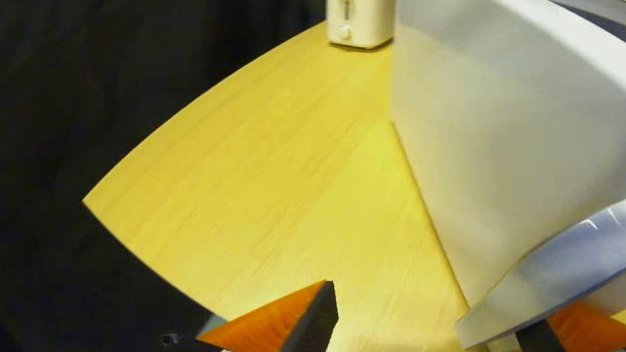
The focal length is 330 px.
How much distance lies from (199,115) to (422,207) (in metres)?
0.35

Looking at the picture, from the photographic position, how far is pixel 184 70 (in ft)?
2.19

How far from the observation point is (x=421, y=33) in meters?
0.22

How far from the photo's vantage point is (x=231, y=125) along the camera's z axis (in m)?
0.44

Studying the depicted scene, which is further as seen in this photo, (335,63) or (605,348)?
(335,63)

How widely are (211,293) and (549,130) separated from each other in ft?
0.95

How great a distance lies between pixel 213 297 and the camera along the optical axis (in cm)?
26.2

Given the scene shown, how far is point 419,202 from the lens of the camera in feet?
1.03

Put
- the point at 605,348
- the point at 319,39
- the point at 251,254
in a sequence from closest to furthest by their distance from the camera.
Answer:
the point at 605,348 → the point at 251,254 → the point at 319,39

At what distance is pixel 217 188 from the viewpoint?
355mm

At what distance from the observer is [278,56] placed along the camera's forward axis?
0.59m

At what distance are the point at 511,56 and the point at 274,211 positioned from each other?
0.881 ft

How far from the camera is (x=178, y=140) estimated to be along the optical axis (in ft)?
1.39

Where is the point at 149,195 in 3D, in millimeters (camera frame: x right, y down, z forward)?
(-205, 29, 356)

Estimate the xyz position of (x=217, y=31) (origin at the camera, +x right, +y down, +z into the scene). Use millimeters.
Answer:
(-260, -375, 683)

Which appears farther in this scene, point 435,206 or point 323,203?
point 323,203

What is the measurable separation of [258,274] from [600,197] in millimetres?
265

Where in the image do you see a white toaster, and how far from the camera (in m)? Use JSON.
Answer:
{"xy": [360, 8], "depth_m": 0.506}
